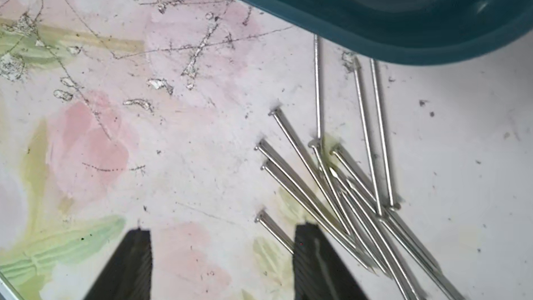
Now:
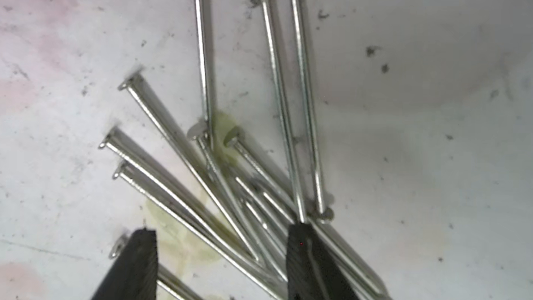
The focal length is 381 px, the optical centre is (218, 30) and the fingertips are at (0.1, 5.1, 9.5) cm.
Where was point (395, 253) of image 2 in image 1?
[445, 242]
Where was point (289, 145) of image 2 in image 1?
[371, 159]
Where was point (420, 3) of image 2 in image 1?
[452, 75]
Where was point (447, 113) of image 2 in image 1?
[475, 146]
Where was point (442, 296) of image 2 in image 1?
[482, 279]
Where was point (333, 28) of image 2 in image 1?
[398, 87]
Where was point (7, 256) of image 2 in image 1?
[188, 217]
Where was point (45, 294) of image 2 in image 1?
[209, 246]
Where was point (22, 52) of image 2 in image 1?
[213, 91]
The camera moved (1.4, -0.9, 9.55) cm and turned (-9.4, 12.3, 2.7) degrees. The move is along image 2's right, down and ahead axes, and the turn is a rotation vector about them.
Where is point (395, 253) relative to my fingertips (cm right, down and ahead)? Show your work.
In image 1: (445, 242)
Lens distortion: small
Corrected for the turn = (445, 242) rotated by (9.4, -12.3, -2.7) degrees = (341, 144)
Disparity in y = 144 - 253 = -109 px
Pixels from centre = 144 - 30 = 114 px
Depth = (focal length * move down - pixels from centre * move ahead) / disparity = (381 * (-0.9) - 114 * 9.55) / (-109) = (-342.9 - 1088.7) / (-109) = -1431.6 / (-109) = 13.1 cm
Right of the camera ~ 6.1 cm
Down from the camera ~ 7.2 cm
Offset = (right, down, depth) - fingertips = (6.1, 7.2, 13.1) - (0.1, 5.1, 9.5) = (6.0, 2.1, 3.6) cm
Between the fingers? no
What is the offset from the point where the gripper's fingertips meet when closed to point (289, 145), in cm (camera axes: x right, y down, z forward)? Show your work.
In image 1: (371, 159)
Lens distortion: small, but non-square pixels can throw off triangulation
Depth by eye ~ 12.0 cm
Right of the camera ~ 2.3 cm
Down from the camera ~ 3.4 cm
Offset = (right, down, depth) - fingertips = (2.3, 3.4, 12.0) - (0.1, 5.1, 9.5) = (2.2, -1.7, 2.5) cm
Between the fingers? no
